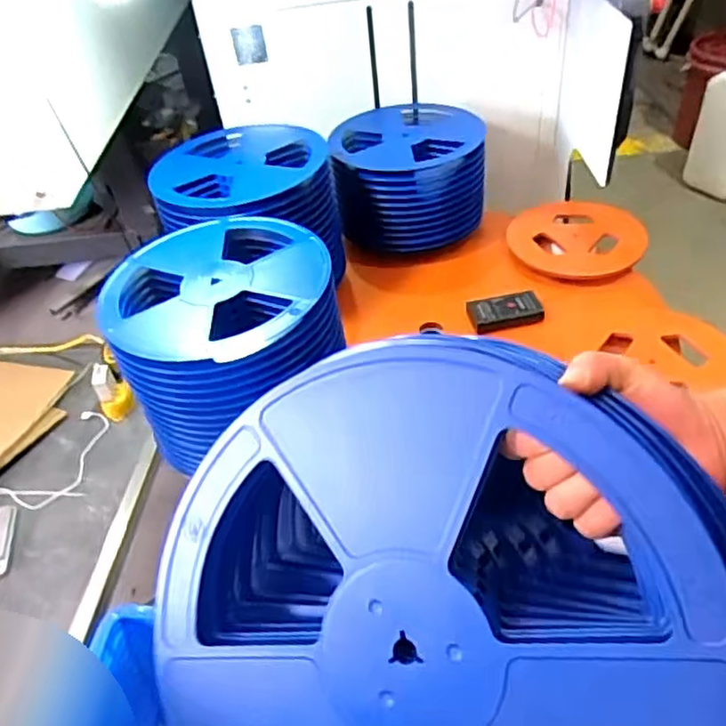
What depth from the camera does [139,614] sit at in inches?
35.38

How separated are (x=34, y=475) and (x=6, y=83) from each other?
659 millimetres

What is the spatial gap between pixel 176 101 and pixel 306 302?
148.1 centimetres

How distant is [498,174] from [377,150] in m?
0.511

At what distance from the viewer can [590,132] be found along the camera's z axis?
164.6 cm

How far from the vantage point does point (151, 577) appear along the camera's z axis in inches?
57.59

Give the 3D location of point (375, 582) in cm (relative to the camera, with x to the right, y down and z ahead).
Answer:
(0.7, 12.2, 36.1)

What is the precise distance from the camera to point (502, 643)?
13.10 inches

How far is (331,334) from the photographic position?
86.3 centimetres

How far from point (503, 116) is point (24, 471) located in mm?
1322

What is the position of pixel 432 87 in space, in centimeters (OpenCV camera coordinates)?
(16.8, -66.1, 156.2)

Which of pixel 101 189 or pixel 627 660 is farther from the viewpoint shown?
pixel 101 189

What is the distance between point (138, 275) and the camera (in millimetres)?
945

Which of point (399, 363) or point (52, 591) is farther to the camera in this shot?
point (52, 591)

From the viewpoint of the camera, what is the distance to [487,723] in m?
0.333

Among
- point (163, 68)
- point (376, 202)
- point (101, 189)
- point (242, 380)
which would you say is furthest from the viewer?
point (101, 189)

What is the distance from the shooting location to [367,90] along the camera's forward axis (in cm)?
156.9

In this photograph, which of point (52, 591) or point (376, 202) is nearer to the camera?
point (52, 591)

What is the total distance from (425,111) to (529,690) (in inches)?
52.17

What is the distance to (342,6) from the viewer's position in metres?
1.384

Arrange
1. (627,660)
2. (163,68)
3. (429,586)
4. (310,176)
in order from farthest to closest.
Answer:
(163,68)
(310,176)
(429,586)
(627,660)

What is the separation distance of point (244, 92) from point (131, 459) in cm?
88.9

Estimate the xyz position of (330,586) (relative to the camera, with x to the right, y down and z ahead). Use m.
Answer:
(-0.022, 0.154, 0.448)
